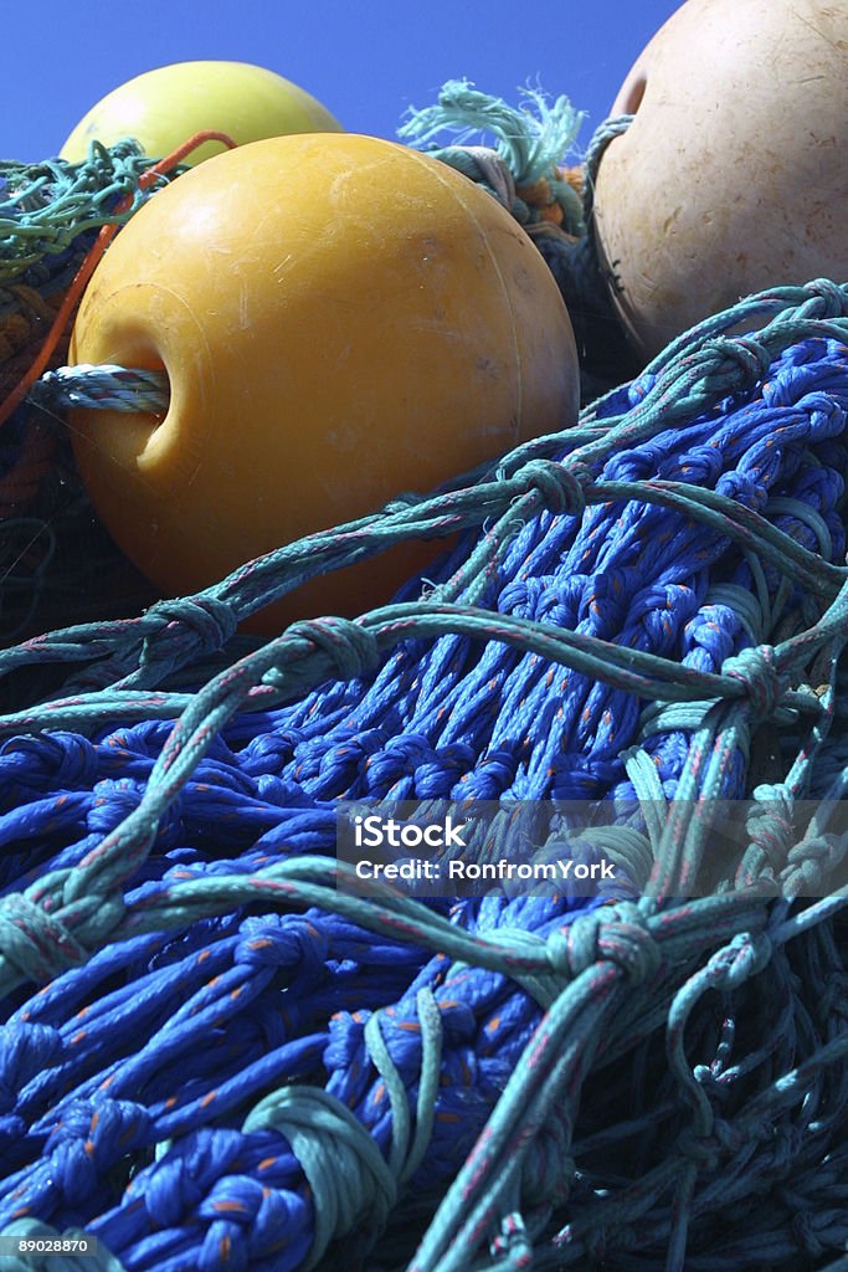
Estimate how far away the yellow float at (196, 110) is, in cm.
134.6
